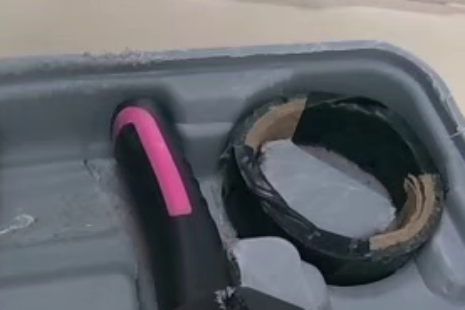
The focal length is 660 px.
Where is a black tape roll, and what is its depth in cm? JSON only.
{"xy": [358, 129], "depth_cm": 14.3}
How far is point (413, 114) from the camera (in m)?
0.146
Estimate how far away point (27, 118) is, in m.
0.134
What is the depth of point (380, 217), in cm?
14.0
